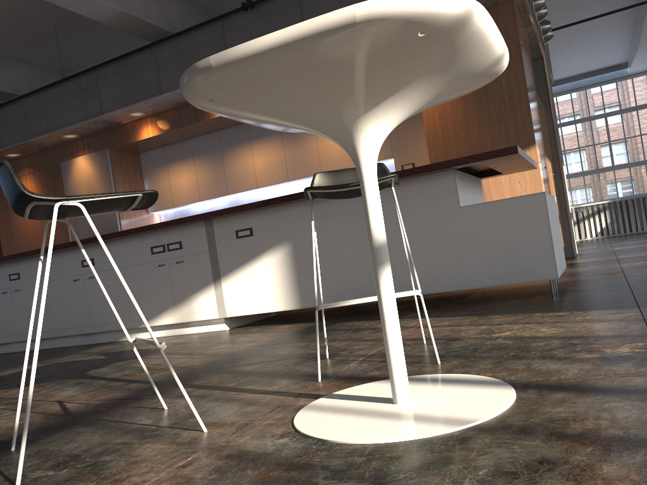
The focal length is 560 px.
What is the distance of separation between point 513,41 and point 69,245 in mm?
4633

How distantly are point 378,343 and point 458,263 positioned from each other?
1.22 metres

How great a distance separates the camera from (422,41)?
1.24m

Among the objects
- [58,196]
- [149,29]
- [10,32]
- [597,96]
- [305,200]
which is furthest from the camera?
[597,96]

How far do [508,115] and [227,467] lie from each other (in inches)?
198

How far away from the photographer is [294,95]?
4.56ft

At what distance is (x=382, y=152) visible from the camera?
6720mm

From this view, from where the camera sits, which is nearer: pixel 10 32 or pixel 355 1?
pixel 355 1

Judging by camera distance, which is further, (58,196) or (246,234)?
(246,234)

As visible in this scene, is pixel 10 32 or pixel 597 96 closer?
pixel 10 32

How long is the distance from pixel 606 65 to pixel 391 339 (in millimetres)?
13759

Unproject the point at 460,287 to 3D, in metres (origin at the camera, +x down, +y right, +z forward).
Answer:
(0.22, 0.76, 3.74)

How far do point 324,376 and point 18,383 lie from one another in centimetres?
221

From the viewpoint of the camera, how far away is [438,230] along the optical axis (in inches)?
149

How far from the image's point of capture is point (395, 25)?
1.17 metres

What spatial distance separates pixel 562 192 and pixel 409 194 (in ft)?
14.4

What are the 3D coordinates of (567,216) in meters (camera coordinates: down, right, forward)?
(-0.51, 2.94, 7.47)

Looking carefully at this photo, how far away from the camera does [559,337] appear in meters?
2.19

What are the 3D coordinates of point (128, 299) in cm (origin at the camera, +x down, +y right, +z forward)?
(40, -194, 497)

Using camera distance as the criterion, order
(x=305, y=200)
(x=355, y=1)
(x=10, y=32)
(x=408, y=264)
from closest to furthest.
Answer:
(x=408, y=264) < (x=305, y=200) < (x=355, y=1) < (x=10, y=32)

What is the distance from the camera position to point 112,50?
8205 millimetres

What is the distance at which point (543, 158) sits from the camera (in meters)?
6.13

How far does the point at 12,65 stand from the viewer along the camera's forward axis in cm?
799
